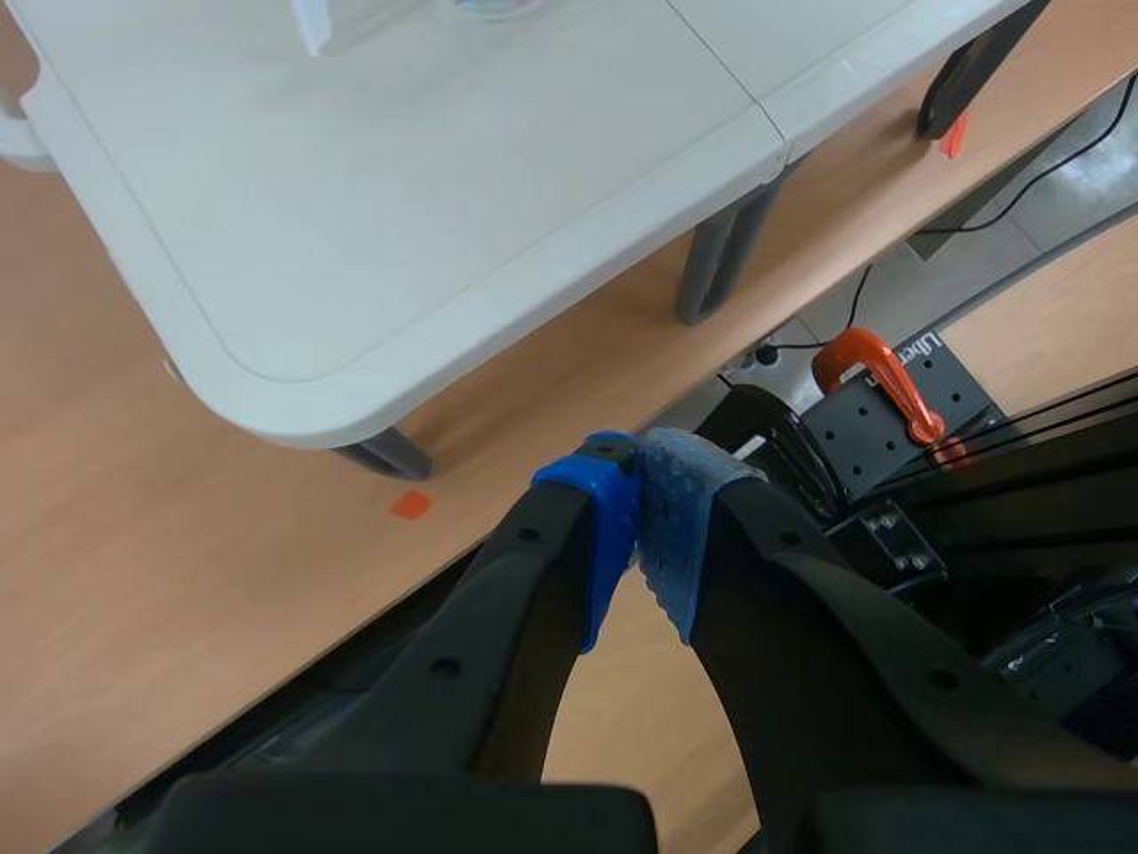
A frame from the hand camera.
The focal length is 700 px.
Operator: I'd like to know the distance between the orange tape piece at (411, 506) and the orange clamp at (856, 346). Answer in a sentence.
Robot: Between the orange tape piece at (411, 506) and the orange clamp at (856, 346), the distance is 335 millimetres.
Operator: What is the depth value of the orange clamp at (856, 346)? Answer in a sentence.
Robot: Relative to the camera, the orange clamp at (856, 346) sits at a depth of 494 millimetres.
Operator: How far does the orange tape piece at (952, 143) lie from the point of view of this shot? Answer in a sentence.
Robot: From the lens, the orange tape piece at (952, 143) is about 539 millimetres away.
